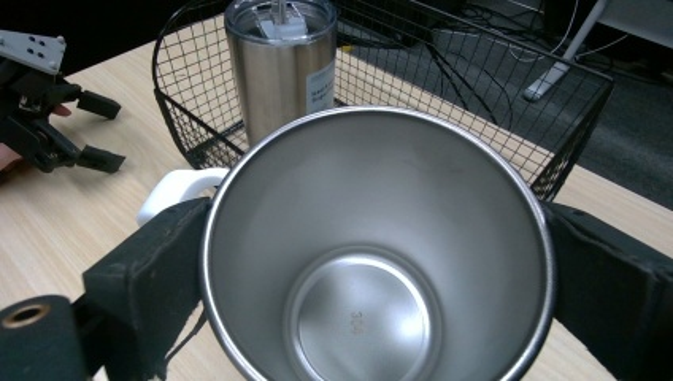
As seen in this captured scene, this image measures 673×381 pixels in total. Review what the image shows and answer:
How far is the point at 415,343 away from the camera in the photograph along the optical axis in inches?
4.09

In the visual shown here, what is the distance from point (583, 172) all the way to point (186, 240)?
48.6cm

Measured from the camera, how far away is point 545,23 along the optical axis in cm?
189.3

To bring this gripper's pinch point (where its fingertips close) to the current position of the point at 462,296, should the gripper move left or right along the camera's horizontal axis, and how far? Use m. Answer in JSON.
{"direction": "right", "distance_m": 0.028}

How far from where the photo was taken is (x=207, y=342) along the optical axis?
11.04 inches

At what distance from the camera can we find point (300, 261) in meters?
0.11

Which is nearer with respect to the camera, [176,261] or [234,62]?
[176,261]

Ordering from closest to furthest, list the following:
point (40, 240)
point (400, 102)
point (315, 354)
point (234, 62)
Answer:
1. point (315, 354)
2. point (234, 62)
3. point (40, 240)
4. point (400, 102)

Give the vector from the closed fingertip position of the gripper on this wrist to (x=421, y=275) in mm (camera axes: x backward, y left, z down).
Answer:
(-1, -19, 21)

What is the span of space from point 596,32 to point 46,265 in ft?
7.26

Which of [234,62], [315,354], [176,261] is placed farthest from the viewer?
[234,62]

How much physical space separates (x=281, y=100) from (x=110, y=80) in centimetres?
35.6

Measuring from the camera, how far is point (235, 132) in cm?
42.8

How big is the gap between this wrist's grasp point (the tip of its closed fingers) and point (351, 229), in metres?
0.009

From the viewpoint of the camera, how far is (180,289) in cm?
7.3

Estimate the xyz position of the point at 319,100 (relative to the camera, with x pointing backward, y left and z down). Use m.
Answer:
(-0.292, 0.014, -0.076)

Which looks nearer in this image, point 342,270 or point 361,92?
point 342,270

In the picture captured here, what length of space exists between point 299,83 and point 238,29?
0.06 m

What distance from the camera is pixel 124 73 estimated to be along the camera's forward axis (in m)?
0.50

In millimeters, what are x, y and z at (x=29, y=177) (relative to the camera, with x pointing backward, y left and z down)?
(-374, 335, -14)

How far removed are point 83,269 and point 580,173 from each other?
0.55 meters

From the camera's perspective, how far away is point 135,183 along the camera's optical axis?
0.38 metres

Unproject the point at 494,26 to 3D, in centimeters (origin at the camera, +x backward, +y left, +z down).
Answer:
(-194.9, -90.1, -93.3)

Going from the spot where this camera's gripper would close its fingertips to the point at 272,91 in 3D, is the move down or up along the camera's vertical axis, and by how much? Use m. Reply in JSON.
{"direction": "up", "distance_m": 0.084}

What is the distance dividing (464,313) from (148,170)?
0.39m

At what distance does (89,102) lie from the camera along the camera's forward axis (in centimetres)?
41.0

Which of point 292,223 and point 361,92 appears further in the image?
point 361,92
